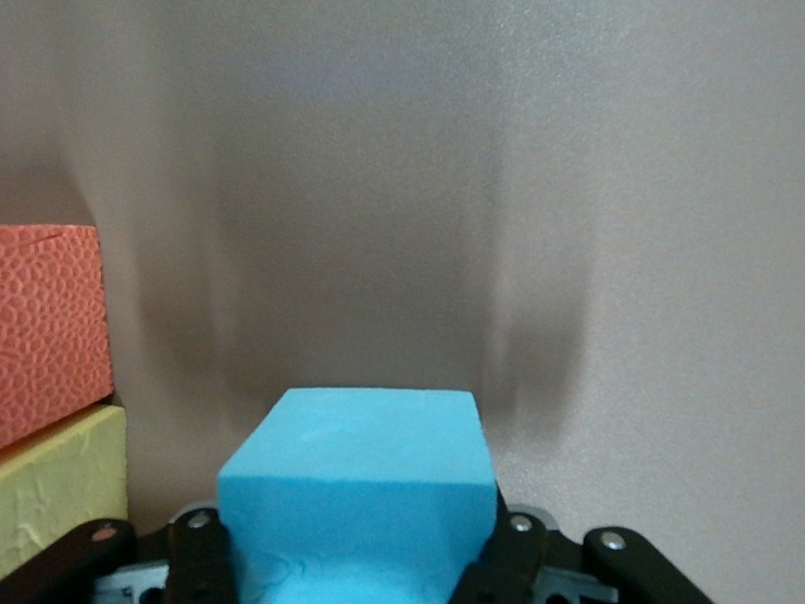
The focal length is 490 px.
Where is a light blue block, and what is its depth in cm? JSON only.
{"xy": [359, 496], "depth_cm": 10.6}
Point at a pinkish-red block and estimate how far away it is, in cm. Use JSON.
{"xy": [54, 336], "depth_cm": 14.6}
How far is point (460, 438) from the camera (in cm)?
12.7
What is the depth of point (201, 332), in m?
0.165
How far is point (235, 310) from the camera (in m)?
0.162
